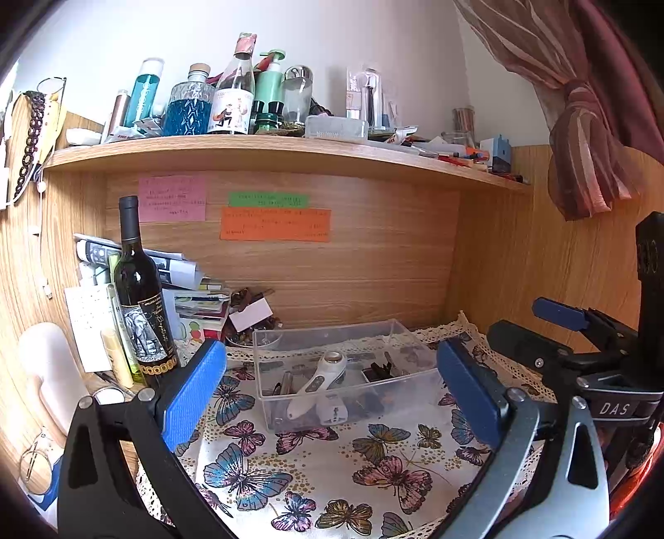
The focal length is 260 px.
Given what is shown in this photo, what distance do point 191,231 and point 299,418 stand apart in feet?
1.207

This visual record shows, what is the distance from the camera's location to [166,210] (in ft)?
1.298

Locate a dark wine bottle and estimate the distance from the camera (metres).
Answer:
(143, 299), 0.254 metres

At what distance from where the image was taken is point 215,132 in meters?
0.236

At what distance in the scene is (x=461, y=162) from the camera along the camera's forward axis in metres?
0.296

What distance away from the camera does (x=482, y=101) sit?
460 mm

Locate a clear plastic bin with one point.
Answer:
(399, 332)

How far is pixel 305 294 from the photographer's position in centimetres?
51.4

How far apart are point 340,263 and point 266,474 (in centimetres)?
40.2

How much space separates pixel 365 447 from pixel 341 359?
158 mm

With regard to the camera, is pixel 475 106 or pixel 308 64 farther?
pixel 475 106

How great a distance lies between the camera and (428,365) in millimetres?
349

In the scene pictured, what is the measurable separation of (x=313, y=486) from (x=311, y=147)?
359mm

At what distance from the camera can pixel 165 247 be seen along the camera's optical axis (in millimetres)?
413

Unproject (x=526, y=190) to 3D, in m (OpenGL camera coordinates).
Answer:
(0.342, 0.137, -0.338)

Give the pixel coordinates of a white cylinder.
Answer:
(50, 373)

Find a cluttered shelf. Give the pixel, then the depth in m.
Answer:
(270, 149), 0.232 m

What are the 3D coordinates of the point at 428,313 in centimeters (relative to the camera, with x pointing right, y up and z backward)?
(24.3, -11.7, -61.0)

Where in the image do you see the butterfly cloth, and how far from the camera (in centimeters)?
(332,469), 22.3 centimeters

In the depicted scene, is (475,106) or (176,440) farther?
(475,106)

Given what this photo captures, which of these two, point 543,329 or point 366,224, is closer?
point 543,329

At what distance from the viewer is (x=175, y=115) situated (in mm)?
218
